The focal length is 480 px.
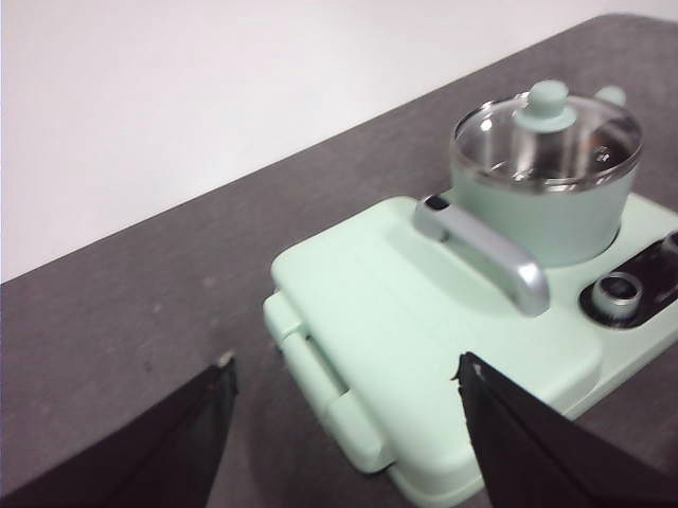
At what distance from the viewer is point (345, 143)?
789 mm

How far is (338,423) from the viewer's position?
1.091 ft

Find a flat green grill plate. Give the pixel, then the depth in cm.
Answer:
[403,319], 37.6 cm

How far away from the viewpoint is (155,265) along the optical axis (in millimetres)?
629

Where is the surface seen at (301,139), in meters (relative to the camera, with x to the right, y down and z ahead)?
(-0.075, -0.191, 0.794)

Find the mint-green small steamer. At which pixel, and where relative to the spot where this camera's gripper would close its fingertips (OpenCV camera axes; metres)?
(556,206), offset (0.164, -0.067, 0.258)

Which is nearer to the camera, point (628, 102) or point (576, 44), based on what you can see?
point (628, 102)

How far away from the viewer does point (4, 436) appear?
459mm

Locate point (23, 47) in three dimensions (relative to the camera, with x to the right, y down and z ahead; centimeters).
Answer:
(-36.7, -23.6, 54.5)

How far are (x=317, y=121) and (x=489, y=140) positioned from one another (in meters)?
0.397

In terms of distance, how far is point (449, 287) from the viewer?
15.49 inches

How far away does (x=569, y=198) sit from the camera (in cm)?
37.5

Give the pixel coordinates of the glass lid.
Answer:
(548, 139)

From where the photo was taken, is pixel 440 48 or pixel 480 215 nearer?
pixel 480 215

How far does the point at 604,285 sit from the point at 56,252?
68.0 cm

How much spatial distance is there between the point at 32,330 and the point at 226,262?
235mm

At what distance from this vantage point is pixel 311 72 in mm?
743

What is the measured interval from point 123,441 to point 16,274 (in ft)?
2.352

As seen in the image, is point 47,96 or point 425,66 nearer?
point 47,96

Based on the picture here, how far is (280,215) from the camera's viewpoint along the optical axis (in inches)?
26.23
